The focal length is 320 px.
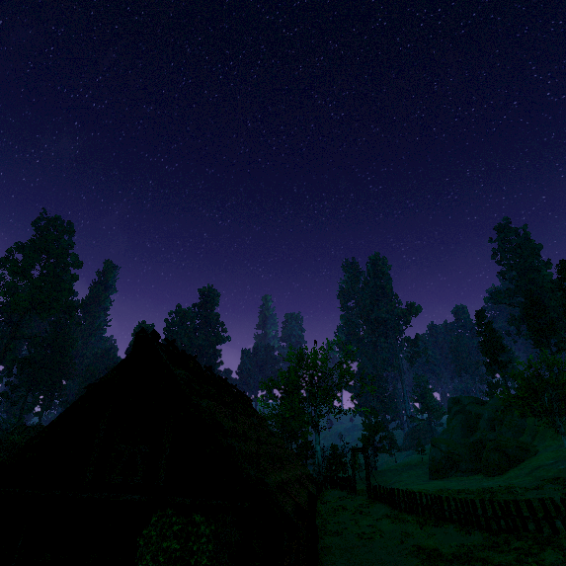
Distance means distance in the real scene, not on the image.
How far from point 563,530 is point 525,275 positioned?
2940 inches

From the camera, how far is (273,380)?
3851 cm

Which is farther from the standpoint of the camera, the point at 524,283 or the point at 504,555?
the point at 524,283

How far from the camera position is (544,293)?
7033 cm

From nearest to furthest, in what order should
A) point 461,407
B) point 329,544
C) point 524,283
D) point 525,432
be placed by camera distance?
point 329,544
point 525,432
point 461,407
point 524,283

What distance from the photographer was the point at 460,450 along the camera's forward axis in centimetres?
4232

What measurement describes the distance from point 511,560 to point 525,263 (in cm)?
7763

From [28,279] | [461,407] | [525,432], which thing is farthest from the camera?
[28,279]

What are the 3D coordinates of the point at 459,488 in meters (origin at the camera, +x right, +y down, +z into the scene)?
(17.75, 20.73, 31.65)

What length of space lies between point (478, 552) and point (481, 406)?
48016 mm

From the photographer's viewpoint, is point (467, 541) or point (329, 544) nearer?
point (467, 541)

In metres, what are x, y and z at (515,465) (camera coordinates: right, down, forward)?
(26.59, 21.04, 36.22)

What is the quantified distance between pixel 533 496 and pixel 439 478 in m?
20.8

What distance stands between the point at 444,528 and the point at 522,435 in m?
38.0

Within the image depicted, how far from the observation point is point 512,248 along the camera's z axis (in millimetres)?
75782

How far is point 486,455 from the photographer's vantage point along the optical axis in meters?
37.8

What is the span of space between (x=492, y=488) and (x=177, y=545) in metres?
32.9

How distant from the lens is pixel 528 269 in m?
72.1

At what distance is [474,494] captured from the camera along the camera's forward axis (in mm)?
25825

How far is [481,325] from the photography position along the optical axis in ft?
203

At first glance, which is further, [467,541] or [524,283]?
[524,283]

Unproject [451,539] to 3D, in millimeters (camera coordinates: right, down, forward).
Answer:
(8163, 12464, 15191)

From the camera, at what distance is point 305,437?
57.3 m
